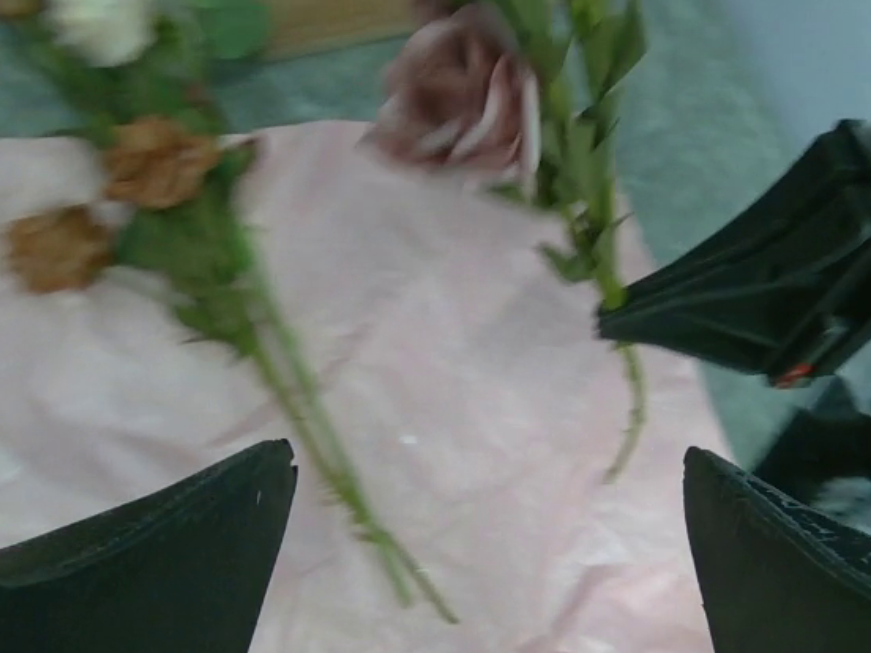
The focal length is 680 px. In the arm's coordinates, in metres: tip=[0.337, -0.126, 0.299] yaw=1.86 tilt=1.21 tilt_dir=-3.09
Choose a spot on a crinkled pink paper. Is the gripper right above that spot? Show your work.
Crinkled pink paper: at (38, 406)
Where the gripper would land: (232, 512)
Gap right in the image ≈ -0.100 m
Gap up in the image ≈ 0.047 m
Image right, in the arm's axes = (cos(yaw), sin(yaw)) = (cos(1.86), sin(1.86)) = (-0.285, 0.958)
Image up, in the arm's axes = (-sin(yaw), cos(yaw)) = (-0.958, -0.285)
Move = gap right × image right + gap up × image up = -0.100 × (-0.285, 0.958) + 0.047 × (-0.958, -0.285) = (-0.017, -0.109) m
Target = tip + move = (0.337, -0.126) + (-0.017, -0.109) = (0.320, -0.235) m
Length of the move = √((-0.017)² + (-0.109)²) = 0.110 m
Lined up (within 0.02 m)? 0.110 ≥ 0.02, so no
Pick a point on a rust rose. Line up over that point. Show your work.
Rust rose: at (163, 158)
Where the gripper would land: (232, 512)
Gap right in the image ≈ -0.064 m
Gap up in the image ≈ 0.162 m
Image right, in the arm's axes = (cos(yaw), sin(yaw)) = (cos(1.86), sin(1.86)) = (-0.285, 0.958)
Image up, in the arm's axes = (-sin(yaw), cos(yaw)) = (-0.958, -0.285)
Move = gap right × image right + gap up × image up = -0.064 × (-0.285, 0.958) + 0.162 × (-0.958, -0.285) = (-0.137, -0.107) m
Target = tip + move = (0.337, -0.126) + (-0.137, -0.107) = (0.200, -0.233) m
Length of the move = √((-0.137)² + (-0.107)²) = 0.174 m
Lined up already (within 0.02 m)? 0.174 ≥ 0.02, so no
